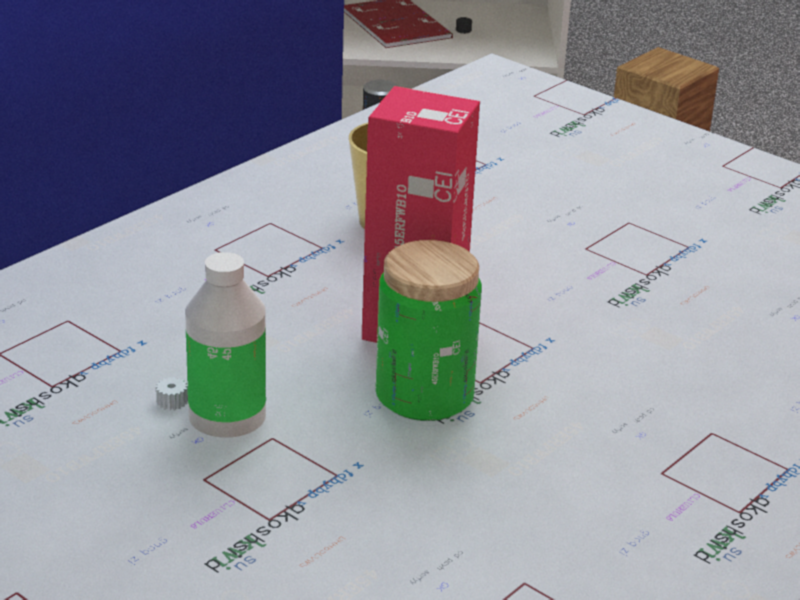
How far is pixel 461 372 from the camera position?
1337mm

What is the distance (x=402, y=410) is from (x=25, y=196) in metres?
0.707

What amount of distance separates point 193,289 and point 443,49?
1641mm

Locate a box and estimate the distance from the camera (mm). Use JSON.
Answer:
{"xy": [416, 180], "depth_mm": 1360}

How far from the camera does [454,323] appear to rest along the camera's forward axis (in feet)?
4.285

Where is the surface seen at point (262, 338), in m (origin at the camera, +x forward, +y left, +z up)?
(1.302, 0.108, -0.030)

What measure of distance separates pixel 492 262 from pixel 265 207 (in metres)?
0.244

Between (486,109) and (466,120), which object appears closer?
(466,120)

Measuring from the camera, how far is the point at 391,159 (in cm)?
135.8

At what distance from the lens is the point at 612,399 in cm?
139.4

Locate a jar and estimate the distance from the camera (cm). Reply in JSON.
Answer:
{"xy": [428, 330], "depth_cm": 130.4}

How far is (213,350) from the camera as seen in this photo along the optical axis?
1.284m

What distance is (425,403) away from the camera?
1340mm

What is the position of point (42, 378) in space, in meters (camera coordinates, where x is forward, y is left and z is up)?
(1.388, 0.300, -0.066)

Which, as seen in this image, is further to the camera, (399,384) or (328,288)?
(328,288)

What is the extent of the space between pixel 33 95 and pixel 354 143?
0.427 metres

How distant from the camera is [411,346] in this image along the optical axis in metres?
1.315

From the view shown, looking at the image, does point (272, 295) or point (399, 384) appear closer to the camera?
point (399, 384)

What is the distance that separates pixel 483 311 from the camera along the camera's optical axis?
150.7cm
